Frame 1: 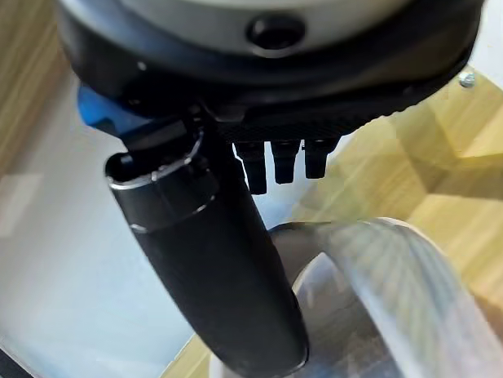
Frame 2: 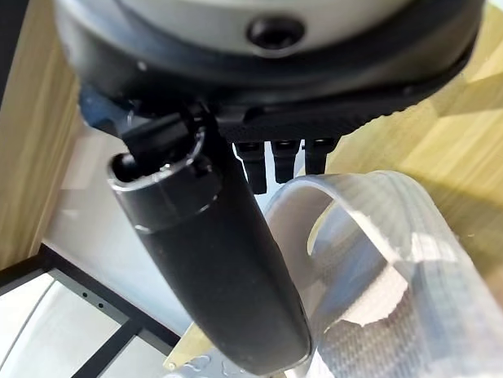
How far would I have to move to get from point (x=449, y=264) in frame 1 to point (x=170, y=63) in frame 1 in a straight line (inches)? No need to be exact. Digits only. 5
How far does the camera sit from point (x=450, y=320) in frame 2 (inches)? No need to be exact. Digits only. 4
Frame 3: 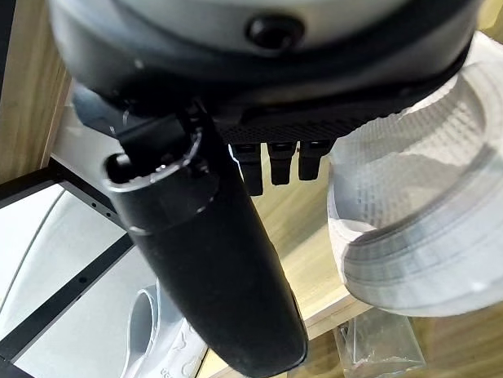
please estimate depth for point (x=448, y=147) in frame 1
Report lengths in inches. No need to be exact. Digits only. 7
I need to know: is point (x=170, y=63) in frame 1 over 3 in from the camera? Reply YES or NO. NO.
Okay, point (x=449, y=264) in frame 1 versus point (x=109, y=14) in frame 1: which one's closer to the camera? point (x=109, y=14) in frame 1
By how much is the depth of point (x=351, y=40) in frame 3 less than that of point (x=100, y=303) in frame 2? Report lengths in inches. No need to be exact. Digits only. 19
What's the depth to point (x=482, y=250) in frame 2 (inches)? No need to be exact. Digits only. 6
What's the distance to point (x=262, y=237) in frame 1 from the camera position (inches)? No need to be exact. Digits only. 3
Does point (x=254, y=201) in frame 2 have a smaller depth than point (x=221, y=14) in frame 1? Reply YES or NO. NO.
